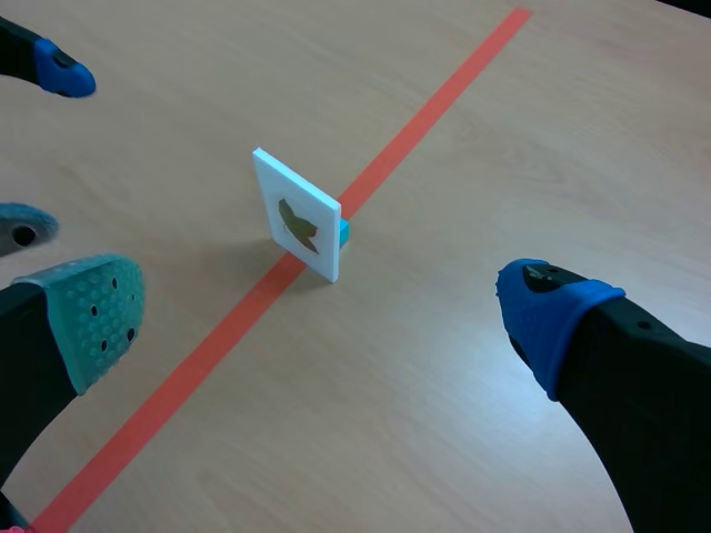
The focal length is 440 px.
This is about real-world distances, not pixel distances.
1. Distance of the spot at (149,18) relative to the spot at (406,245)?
The distance is about 0.401 m.
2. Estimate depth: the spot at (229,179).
Somewhere near 0.368 m.
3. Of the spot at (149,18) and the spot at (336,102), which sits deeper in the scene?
The spot at (149,18) is deeper.
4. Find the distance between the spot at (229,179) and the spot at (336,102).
~0.126 m
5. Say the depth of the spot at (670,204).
0.345 m, roughly.
